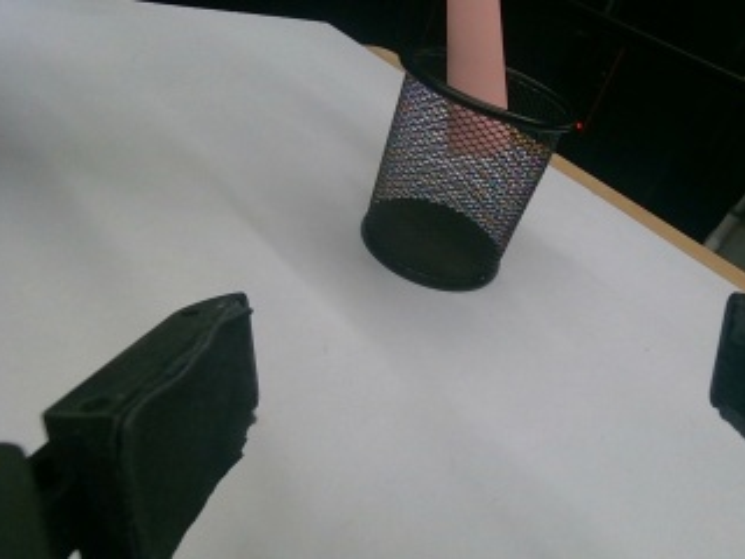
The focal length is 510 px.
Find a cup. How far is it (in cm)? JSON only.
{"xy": [455, 194], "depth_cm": 23.6}
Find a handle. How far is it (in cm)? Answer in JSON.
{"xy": [473, 45], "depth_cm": 23.7}
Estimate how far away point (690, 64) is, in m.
1.02
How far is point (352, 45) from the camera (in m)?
0.57
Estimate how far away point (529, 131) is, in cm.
21.8
